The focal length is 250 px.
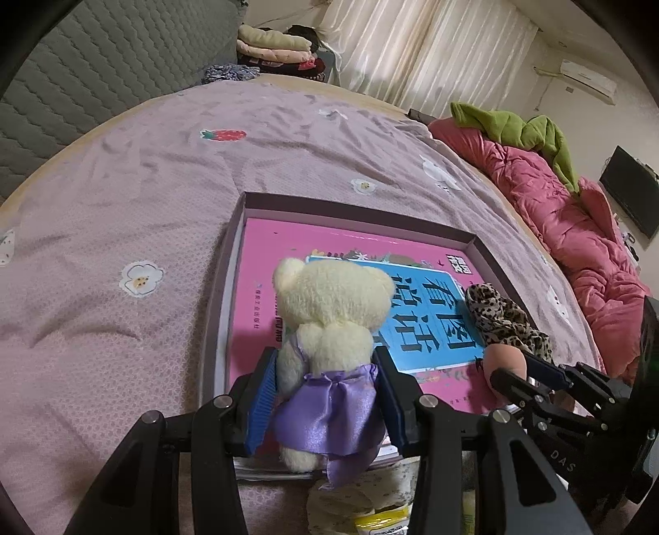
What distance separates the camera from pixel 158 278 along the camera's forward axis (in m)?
0.16

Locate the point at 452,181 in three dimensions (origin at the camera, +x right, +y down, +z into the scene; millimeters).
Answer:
(275, -233, 470)

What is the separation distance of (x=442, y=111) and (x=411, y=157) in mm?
2564

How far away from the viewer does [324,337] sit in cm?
10.2

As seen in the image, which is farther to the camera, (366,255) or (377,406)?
(366,255)

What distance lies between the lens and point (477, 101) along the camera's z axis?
1900mm

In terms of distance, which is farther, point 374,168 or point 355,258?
point 374,168

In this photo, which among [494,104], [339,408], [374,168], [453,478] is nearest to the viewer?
[453,478]

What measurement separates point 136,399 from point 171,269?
10.2cm

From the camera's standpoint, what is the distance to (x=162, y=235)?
0.18 meters

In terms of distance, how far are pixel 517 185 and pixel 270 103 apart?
0.82 metres

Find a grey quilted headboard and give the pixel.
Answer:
(103,61)

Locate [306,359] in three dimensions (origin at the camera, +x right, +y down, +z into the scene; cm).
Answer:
(-0.8, 2.9, 10.1)

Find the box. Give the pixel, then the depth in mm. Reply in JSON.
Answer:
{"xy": [473, 240], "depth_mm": 303}

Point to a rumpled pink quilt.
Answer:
[556,214]

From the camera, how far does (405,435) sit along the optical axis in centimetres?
6.5

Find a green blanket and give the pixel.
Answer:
(527, 131)

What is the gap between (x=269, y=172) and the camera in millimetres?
295

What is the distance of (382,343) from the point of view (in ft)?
0.59

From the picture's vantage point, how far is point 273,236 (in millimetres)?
228

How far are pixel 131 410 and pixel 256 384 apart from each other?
0.309 ft

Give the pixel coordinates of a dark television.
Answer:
[630, 197]

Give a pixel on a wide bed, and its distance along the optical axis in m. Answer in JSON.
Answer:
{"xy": [144, 197], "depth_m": 0.203}
